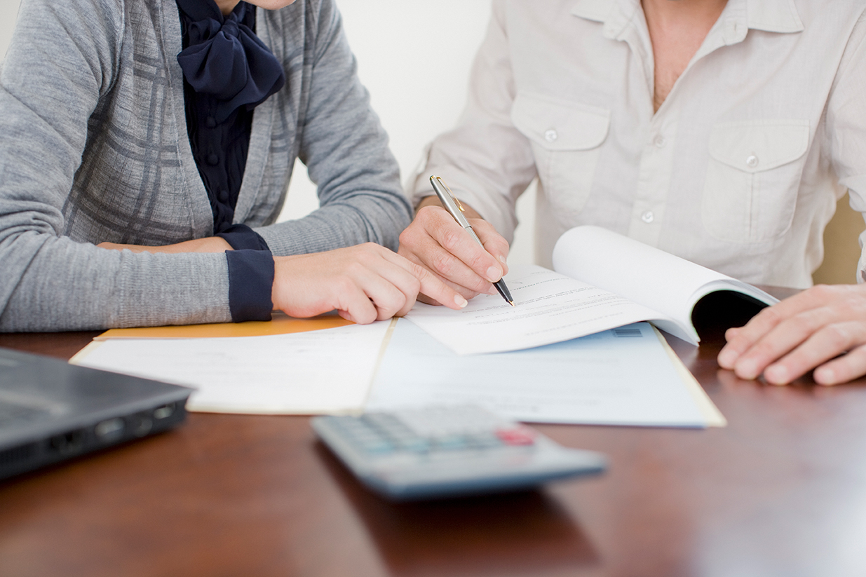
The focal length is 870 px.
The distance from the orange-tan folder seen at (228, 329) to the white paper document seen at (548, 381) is 0.288 meters.
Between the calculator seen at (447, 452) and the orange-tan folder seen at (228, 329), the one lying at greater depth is the orange-tan folder.
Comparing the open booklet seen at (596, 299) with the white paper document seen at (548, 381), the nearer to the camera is the white paper document.
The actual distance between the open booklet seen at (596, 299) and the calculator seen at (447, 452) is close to 0.375 meters.
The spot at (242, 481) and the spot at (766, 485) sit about 0.304 meters from each other.
